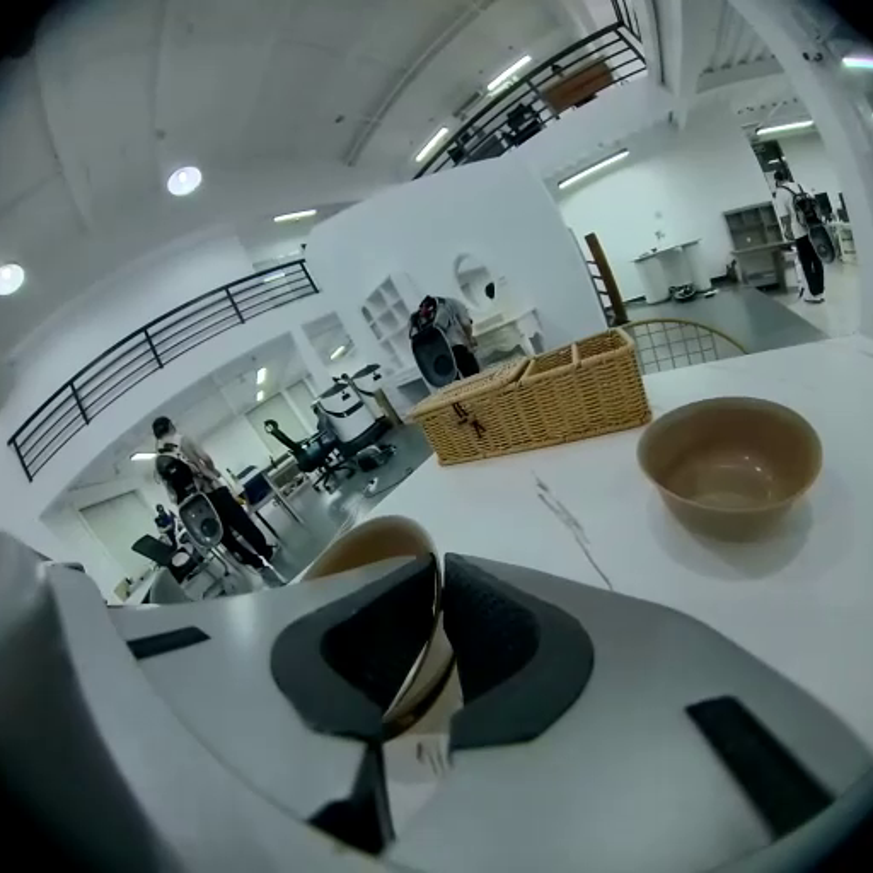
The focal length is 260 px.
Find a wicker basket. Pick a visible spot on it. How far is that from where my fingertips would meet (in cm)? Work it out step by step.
Where the fingertips would meet: pixel (428, 552), depth ≈ 10.7 cm
Wicker basket: pixel (582, 389), depth ≈ 26.3 cm
Forward = object depth - fingertip depth = 26.3 - 10.7 = 15.6 cm
Right of the fingertips ≈ 15.9 cm
Down from the fingertips ≈ -9.9 cm
Total distance = √(forward² + right² + down²) = √(15.6² + 15.9² + (-9.9)²) = 24.4 cm
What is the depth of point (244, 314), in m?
3.626
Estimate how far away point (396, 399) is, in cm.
377.0
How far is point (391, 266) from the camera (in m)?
2.959
